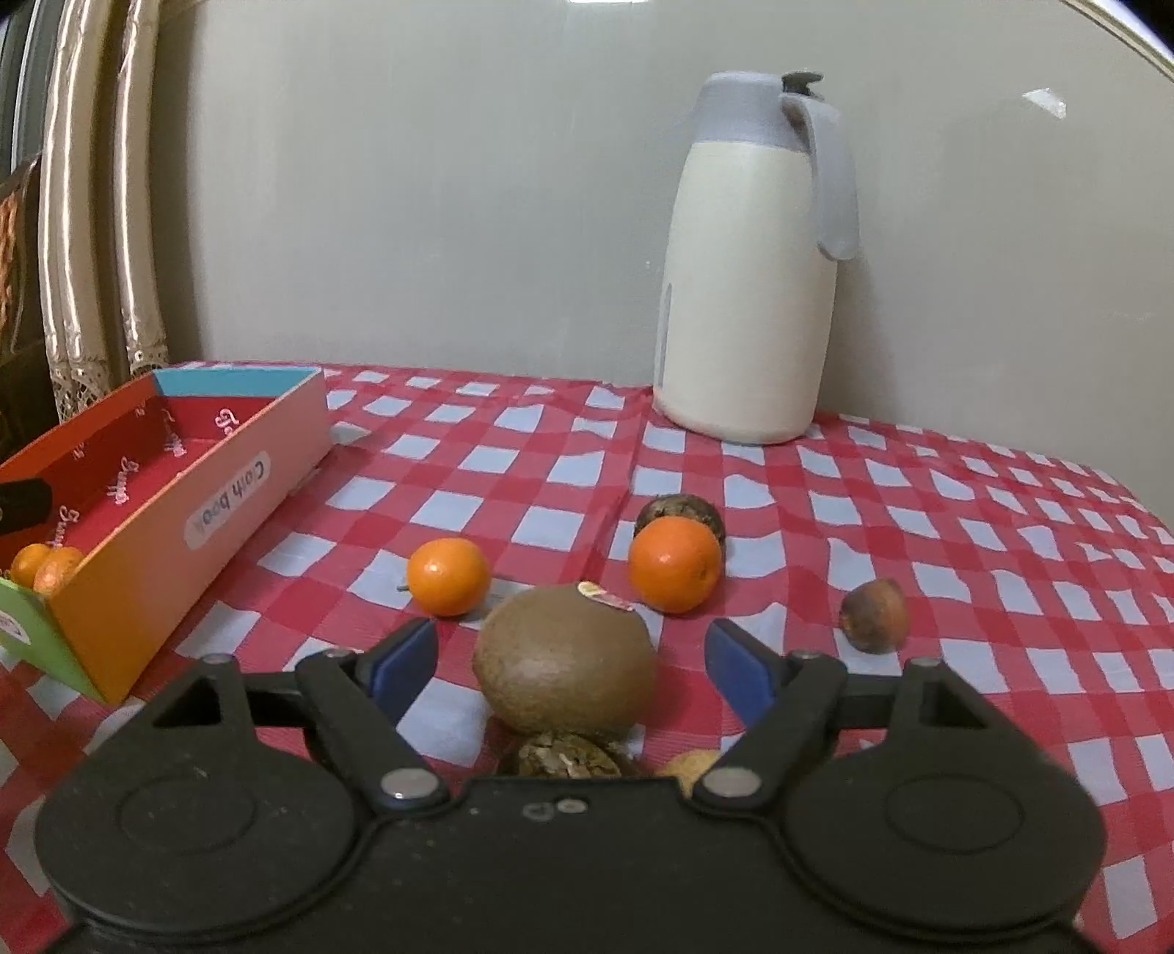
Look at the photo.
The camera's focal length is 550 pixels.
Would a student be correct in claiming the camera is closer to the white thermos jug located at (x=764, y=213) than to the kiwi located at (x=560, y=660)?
no
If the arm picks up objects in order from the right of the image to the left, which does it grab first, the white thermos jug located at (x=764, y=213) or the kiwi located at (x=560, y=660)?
the white thermos jug
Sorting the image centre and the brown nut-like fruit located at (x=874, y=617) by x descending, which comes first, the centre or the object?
the object
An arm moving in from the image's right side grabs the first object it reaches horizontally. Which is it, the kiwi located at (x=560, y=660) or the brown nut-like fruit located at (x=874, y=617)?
the brown nut-like fruit
